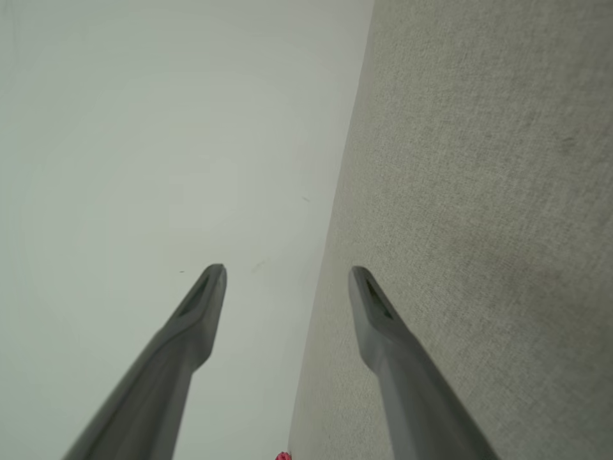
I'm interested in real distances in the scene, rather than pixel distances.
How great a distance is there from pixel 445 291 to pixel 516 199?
5.9 cm

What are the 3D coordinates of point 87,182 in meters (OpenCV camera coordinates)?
(-0.396, -0.086, 0.544)

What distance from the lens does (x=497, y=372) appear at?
0.438 ft

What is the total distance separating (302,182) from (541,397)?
528 millimetres

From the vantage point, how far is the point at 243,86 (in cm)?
52.2

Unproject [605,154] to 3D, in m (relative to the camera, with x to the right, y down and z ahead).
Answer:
(0.096, -0.024, 0.102)

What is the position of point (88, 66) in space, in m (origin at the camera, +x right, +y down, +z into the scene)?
(-0.345, -0.260, 0.470)

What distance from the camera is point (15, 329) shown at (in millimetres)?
632

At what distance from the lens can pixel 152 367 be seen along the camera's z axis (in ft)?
0.215

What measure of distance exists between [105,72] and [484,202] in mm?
575

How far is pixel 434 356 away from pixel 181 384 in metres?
0.144

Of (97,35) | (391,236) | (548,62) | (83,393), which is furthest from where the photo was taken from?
(83,393)

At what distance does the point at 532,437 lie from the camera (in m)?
0.116

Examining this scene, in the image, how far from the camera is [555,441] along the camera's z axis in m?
0.109

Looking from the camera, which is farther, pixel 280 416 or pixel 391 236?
pixel 280 416

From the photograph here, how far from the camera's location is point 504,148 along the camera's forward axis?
0.461 feet

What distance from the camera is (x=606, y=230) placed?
10.0 centimetres

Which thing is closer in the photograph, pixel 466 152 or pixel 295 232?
pixel 466 152

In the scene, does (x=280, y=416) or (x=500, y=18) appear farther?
(x=280, y=416)

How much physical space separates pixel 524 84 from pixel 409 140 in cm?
8.7

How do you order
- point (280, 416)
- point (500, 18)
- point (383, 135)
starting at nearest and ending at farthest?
1. point (500, 18)
2. point (383, 135)
3. point (280, 416)

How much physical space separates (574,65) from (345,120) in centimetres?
47.3

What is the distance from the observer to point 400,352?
0.076 metres
